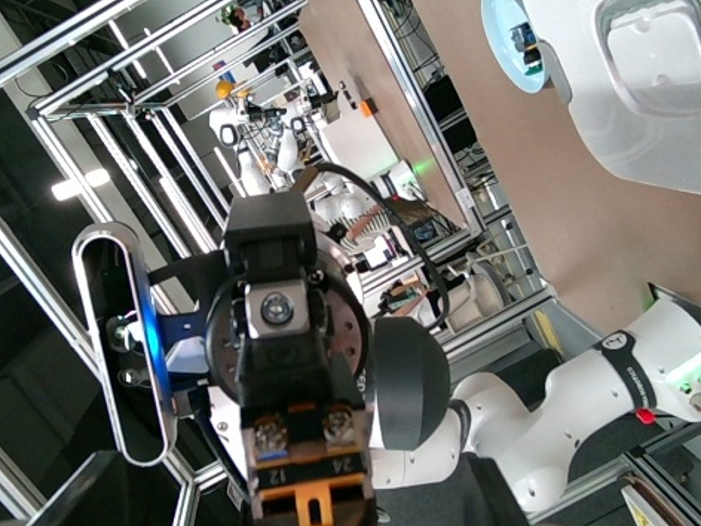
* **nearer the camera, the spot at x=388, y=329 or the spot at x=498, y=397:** The spot at x=388, y=329.
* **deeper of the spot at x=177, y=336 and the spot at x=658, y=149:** The spot at x=658, y=149.
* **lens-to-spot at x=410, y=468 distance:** 32 inches.
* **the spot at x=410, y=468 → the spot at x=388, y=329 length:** 19 inches.
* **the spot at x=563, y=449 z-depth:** 33 inches.
